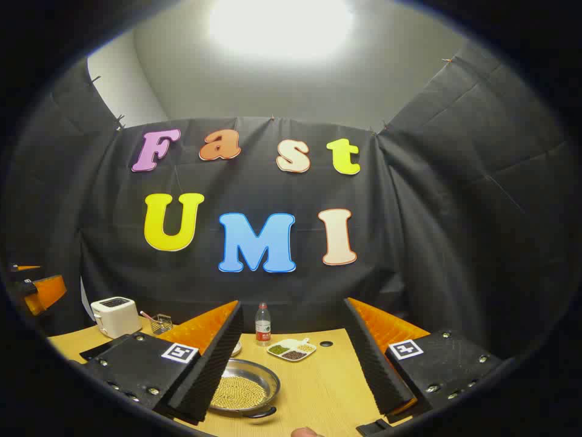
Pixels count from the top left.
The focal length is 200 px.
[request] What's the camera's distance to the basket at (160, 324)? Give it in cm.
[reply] 56 centimetres
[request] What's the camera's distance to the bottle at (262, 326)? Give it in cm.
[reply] 64 centimetres
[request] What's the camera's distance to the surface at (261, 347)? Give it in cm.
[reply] 60 centimetres
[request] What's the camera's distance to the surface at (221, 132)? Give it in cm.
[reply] 98 centimetres
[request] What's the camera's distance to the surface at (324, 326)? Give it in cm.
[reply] 77 centimetres
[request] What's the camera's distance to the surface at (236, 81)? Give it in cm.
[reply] 167 centimetres
